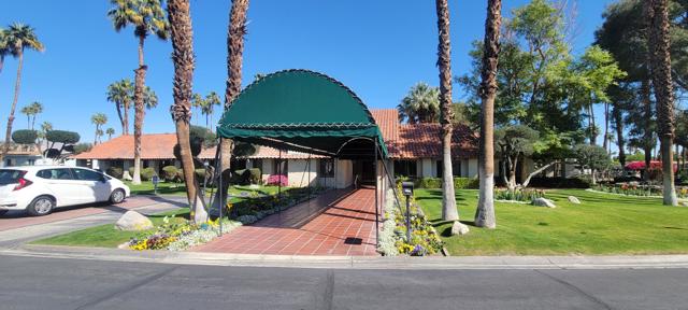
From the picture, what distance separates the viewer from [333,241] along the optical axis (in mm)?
7695

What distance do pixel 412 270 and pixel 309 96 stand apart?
4.17 metres

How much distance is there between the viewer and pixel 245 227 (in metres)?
9.28

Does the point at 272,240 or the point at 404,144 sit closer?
the point at 272,240

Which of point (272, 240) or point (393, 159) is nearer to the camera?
point (272, 240)

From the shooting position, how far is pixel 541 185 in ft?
84.0

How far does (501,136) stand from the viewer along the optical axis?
19031 mm

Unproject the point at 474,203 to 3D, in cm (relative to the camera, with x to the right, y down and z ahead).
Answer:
(524, 196, 1426)

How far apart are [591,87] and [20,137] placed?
67211 mm

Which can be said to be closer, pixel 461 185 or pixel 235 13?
pixel 235 13

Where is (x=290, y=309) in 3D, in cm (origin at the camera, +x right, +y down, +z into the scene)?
(-61, 178, 410)

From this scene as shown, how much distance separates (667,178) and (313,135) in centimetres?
1550

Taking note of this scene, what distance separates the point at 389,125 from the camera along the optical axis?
2678 centimetres

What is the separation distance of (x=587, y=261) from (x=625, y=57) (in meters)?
31.0

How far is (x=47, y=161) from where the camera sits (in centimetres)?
3894

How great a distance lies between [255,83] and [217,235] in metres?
3.60

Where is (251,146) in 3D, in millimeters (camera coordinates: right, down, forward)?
(-5908, -512, 22562)

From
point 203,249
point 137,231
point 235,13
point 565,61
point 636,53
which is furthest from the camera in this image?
point 636,53

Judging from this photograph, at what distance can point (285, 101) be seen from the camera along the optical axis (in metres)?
7.88

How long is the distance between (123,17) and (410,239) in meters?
27.5

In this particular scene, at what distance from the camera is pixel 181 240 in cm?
729

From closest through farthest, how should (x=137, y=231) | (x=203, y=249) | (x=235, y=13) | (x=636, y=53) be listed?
(x=203, y=249)
(x=137, y=231)
(x=235, y=13)
(x=636, y=53)

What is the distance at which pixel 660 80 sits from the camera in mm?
14758
